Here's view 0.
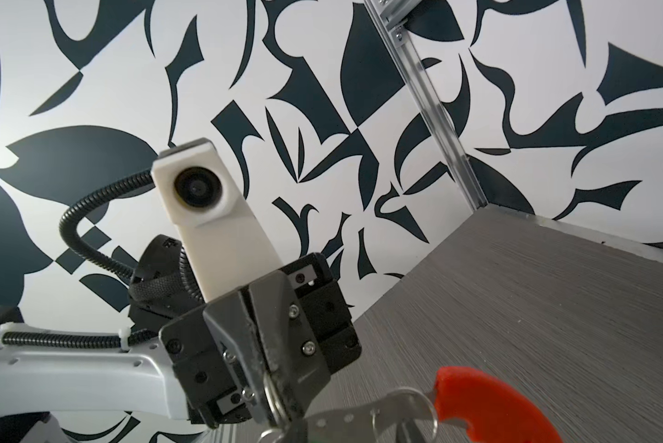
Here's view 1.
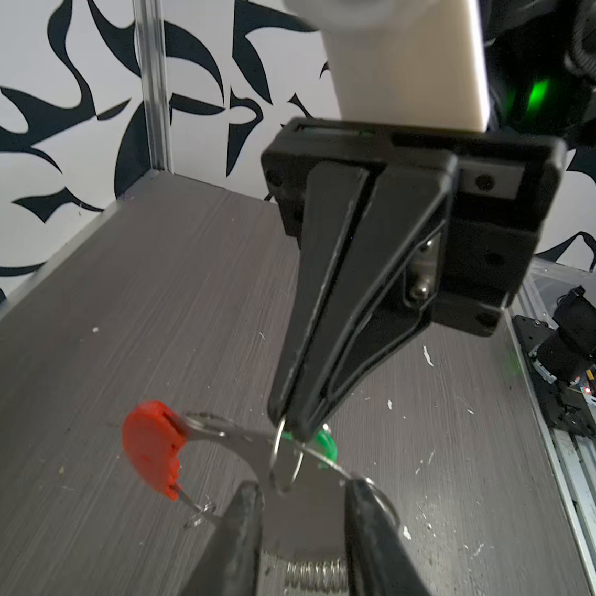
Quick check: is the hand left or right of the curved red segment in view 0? Left.
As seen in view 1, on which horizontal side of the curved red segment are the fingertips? Right.
